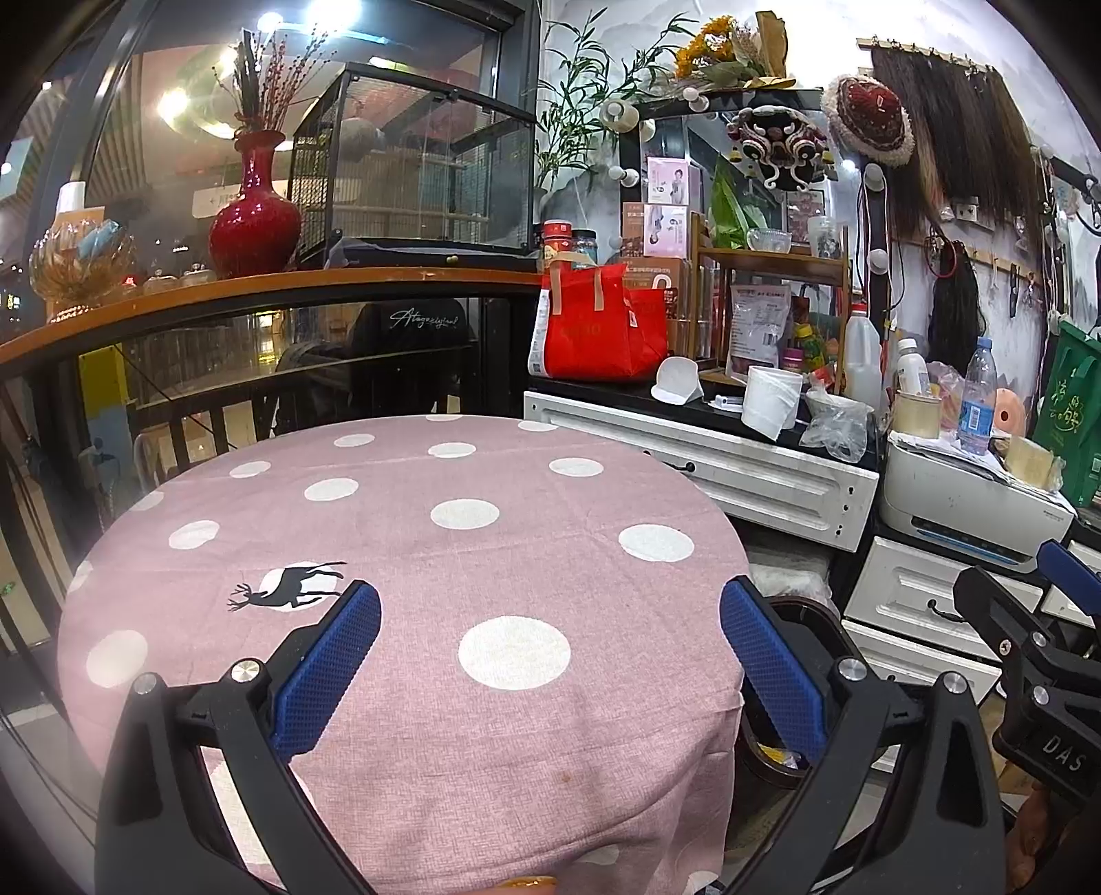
(1) xyz of the red vase relative to the camera, in inches, axes x right, y down, z forward.
Solution: (-25.2, -19.2, 25.1)
